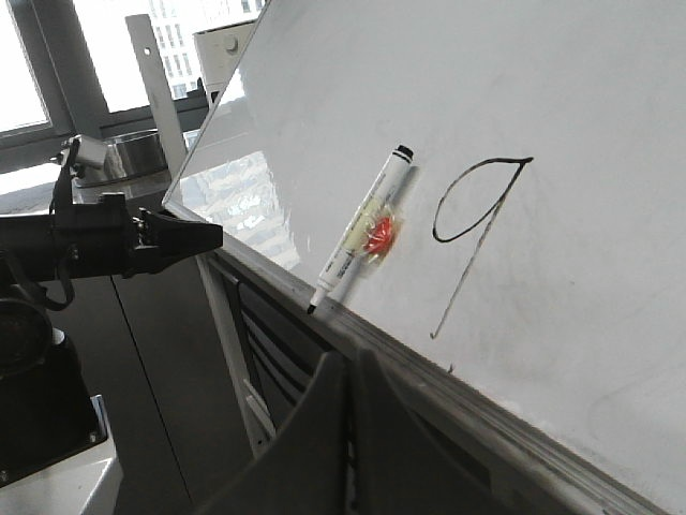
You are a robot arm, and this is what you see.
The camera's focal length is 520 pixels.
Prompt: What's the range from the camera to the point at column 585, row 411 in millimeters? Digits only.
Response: 229

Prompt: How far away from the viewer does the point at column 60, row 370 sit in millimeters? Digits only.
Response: 434

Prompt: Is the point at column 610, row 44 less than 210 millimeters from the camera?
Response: No.

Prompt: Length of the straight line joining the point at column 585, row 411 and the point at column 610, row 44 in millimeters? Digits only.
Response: 205

